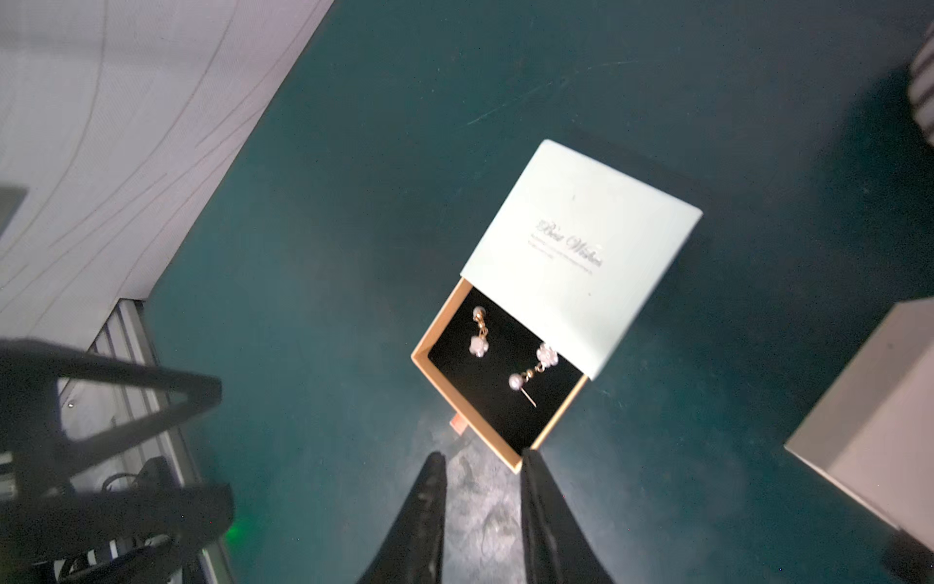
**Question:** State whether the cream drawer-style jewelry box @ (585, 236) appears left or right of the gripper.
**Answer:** Compared with the jaws, the cream drawer-style jewelry box @ (585, 236) is off to the right.

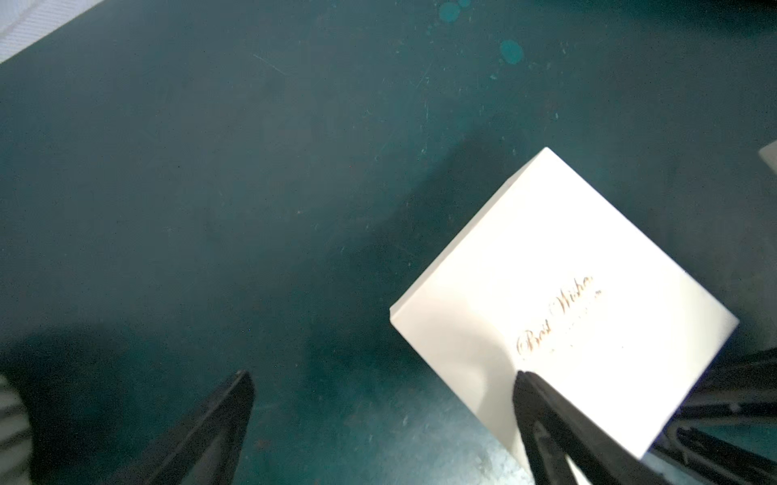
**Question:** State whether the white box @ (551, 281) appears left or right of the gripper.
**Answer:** Compared with the jaws, the white box @ (551, 281) is off to the right.

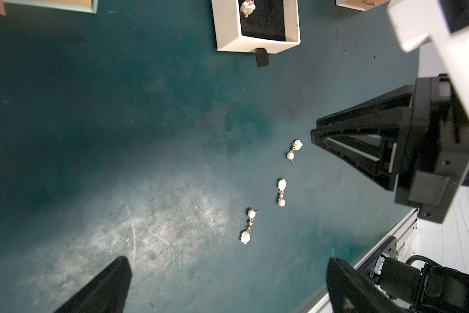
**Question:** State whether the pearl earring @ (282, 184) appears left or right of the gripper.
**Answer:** Compared with the jaws, the pearl earring @ (282, 184) is off to the right.

